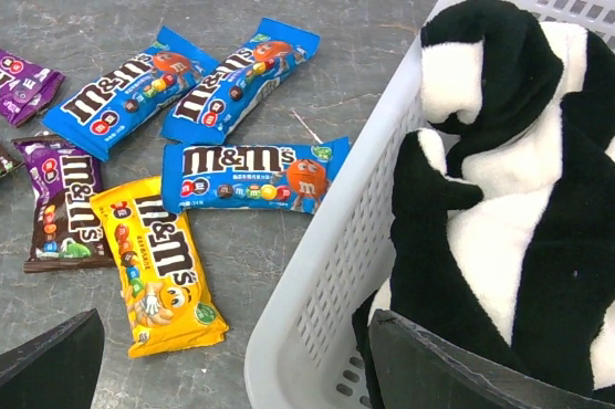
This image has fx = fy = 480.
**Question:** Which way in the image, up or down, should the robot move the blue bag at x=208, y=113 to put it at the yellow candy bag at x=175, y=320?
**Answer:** down

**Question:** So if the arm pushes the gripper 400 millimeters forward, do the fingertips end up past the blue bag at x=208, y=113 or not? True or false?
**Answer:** true

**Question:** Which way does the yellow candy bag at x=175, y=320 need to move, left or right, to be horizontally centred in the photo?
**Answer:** right

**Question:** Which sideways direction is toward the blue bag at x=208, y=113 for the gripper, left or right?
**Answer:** left

